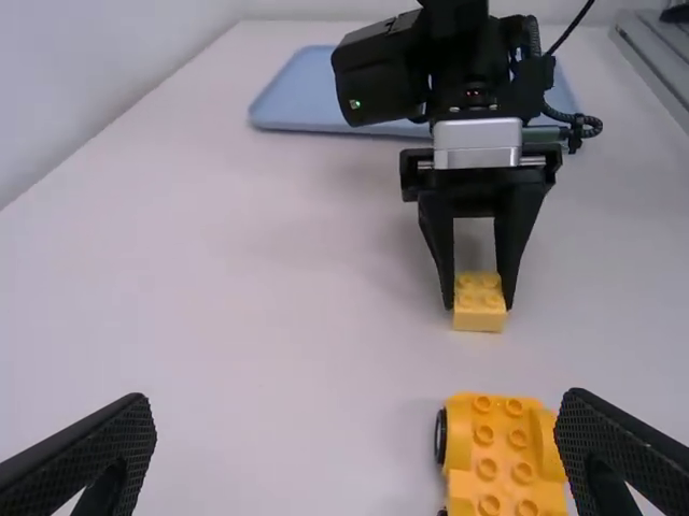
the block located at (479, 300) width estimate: 31 mm
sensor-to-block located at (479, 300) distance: 273 mm
